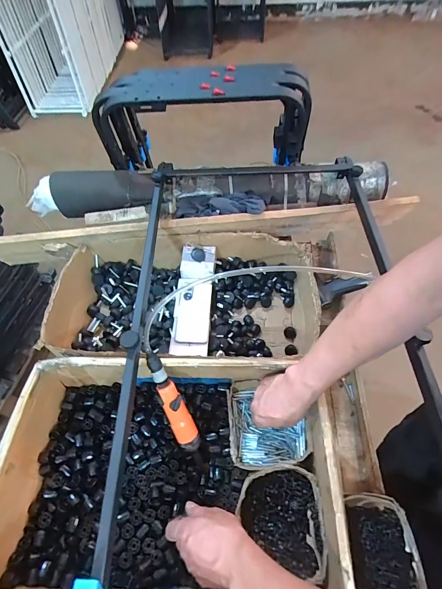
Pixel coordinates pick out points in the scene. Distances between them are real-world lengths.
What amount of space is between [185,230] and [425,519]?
0.843 metres

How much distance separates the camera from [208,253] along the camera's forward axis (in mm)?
803

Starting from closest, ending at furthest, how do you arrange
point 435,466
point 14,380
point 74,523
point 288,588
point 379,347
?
point 288,588 → point 379,347 → point 74,523 → point 435,466 → point 14,380

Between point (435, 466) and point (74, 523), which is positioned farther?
point (435, 466)

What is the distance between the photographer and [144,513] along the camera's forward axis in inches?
22.23

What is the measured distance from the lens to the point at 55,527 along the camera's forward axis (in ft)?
1.771

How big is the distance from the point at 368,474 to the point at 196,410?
377 millimetres

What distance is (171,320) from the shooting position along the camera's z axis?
0.781m

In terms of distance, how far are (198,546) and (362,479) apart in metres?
0.385

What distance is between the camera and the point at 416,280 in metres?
0.367

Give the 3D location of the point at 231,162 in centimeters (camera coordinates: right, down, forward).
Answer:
(8.4, -105.4, 253.4)

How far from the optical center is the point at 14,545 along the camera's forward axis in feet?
1.699

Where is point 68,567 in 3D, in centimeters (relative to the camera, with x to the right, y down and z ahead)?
(-24.6, 44.2, 51.6)

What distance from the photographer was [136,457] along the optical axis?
2.019 ft

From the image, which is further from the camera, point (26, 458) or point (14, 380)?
point (14, 380)

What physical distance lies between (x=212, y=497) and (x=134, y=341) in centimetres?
32.5

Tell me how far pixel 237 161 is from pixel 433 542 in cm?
245.5

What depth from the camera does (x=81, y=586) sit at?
34.8 centimetres

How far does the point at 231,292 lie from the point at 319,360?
1.261 feet

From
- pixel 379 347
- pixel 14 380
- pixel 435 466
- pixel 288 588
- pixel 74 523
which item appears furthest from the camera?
pixel 14 380

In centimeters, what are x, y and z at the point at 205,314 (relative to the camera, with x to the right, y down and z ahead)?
(-3.5, 4.6, 73.6)

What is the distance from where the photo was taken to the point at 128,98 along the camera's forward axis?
0.739 m
